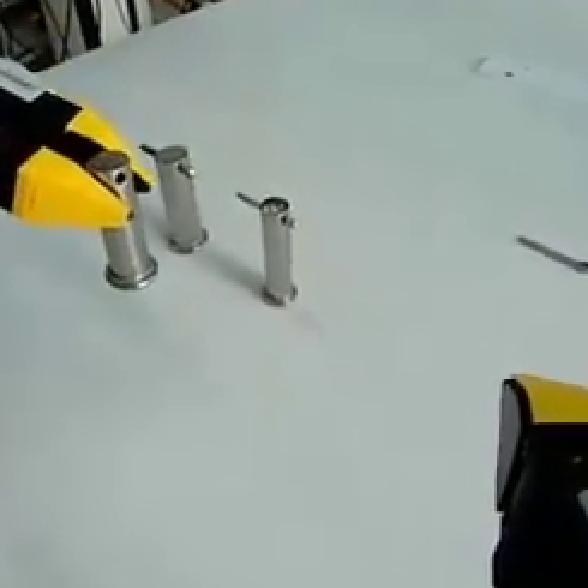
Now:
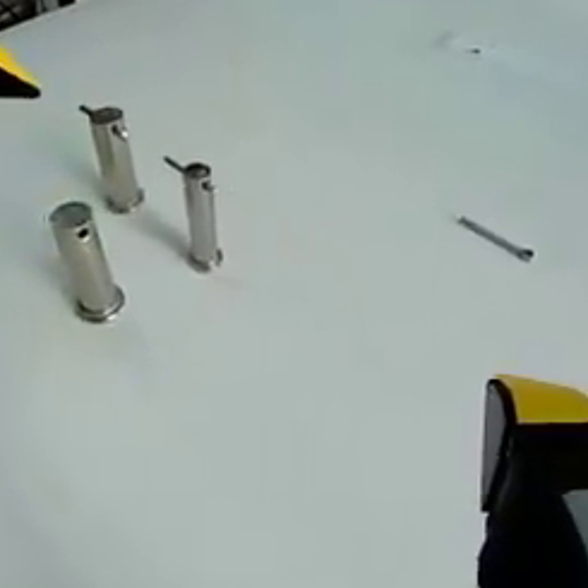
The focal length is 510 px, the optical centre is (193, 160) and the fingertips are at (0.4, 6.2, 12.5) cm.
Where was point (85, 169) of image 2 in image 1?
[148, 209]
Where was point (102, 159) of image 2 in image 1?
[165, 199]
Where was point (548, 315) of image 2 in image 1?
out of view
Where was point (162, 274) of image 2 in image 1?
[233, 310]
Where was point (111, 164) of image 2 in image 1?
[174, 204]
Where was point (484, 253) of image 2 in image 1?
[542, 269]
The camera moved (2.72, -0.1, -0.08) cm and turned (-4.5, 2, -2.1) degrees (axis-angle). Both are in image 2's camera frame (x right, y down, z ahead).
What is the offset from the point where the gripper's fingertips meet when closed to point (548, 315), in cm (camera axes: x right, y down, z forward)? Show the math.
Same point in image 1: out of view, so can't triangulate
Estimated depth ≈ 21.3 cm
Right of the camera ≈ 18.8 cm
Down from the camera ≈ 8.2 cm
Offset = (right, down, depth) - fingertips = (18.8, 8.2, 21.3) - (0.4, 6.2, 12.5) = (18.4, 2.0, 8.8) cm
Is that point where the fingertips would close? no
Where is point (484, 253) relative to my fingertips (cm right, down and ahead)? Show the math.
Same point in image 1: (542, 269)
Lens distortion: too large to triangulate
Estimated depth ≈ 25.5 cm
Right of the camera ≈ 16.6 cm
Down from the camera ≈ 5.3 cm
Offset = (right, down, depth) - fingertips = (16.6, 5.3, 25.5) - (0.4, 6.2, 12.5) = (16.2, -0.9, 13.0) cm
Is that point where the fingertips would close? no
